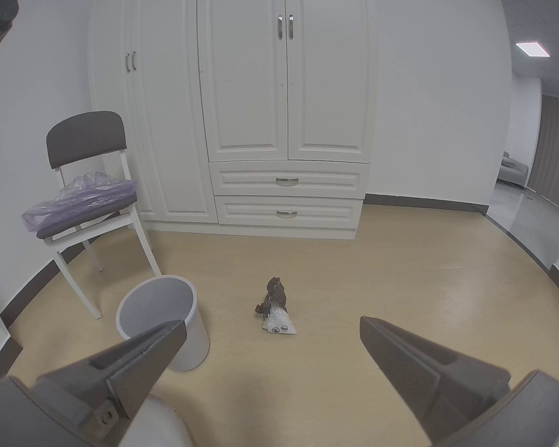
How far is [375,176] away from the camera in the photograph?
4.653 ft

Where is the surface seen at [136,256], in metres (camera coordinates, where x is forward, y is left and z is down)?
(0.937, 0.832, 0.191)

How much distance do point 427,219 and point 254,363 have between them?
62.24 inches

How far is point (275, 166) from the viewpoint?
89.9cm

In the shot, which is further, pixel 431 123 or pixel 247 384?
pixel 431 123

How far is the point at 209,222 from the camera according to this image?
1.097 m

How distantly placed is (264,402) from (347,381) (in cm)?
24.7

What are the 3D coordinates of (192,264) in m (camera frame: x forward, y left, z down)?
(0.907, 0.445, 0.207)

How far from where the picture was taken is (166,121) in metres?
0.811

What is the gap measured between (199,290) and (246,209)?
0.491 metres

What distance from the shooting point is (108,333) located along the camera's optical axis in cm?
50.9

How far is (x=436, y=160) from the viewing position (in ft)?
4.177

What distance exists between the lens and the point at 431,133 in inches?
46.33

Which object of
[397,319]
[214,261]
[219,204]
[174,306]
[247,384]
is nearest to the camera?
[247,384]

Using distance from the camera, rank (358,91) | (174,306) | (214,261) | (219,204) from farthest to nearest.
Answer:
(219,204) → (214,261) → (358,91) → (174,306)

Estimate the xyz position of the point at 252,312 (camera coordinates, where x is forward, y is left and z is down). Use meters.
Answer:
(0.672, 0.100, 0.335)

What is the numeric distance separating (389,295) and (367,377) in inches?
14.76

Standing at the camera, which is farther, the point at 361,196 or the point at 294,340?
the point at 361,196

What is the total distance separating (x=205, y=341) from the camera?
0.505 meters

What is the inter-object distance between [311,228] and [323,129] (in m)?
0.524

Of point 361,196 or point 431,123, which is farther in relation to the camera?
point 431,123

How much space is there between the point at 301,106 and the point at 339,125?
0.188m

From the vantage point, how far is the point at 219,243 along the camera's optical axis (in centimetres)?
107.4
